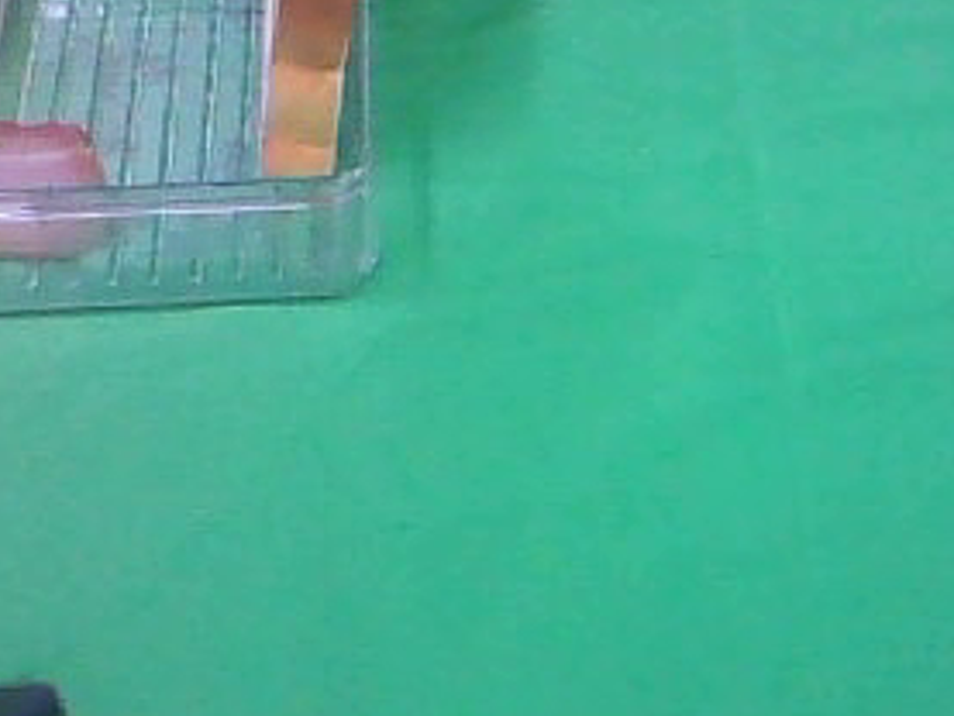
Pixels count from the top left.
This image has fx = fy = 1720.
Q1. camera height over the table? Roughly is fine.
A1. The camera is at 35 cm.

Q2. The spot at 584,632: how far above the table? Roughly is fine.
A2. Its height is 0 cm.

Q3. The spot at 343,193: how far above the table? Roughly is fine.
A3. It's 4 cm up.

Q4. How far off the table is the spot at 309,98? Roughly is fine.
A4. It's 3 cm up.

